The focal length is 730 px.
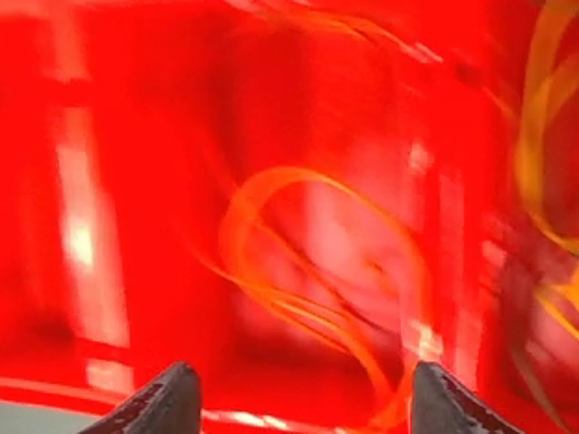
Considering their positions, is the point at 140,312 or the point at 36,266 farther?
the point at 36,266

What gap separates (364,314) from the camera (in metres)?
0.293

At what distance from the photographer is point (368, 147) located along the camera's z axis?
0.280 m

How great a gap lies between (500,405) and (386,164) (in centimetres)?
9.8

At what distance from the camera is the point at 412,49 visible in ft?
0.633

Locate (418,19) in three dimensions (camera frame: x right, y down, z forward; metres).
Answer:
(0.034, -0.051, 0.192)

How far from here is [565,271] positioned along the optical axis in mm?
256

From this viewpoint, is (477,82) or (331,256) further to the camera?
(331,256)

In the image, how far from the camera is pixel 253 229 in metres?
0.306

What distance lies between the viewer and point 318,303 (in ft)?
0.989

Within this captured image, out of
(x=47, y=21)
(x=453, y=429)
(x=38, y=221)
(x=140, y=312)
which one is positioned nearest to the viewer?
(x=453, y=429)

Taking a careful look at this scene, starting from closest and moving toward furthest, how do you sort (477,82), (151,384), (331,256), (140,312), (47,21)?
1. (151,384)
2. (477,82)
3. (47,21)
4. (140,312)
5. (331,256)

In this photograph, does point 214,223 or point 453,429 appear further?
point 214,223

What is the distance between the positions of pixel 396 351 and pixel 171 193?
108 millimetres

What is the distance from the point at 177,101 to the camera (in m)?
0.275

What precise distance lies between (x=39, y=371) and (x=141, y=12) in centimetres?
17.5

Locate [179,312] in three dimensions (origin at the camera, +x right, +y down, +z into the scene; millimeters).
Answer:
(-43, 38, 283)

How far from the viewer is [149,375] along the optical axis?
266 millimetres

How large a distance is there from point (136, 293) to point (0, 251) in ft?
0.418

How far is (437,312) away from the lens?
20.1cm

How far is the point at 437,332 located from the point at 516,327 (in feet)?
0.239

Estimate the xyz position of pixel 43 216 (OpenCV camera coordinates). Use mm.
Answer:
(-117, 0, 354)
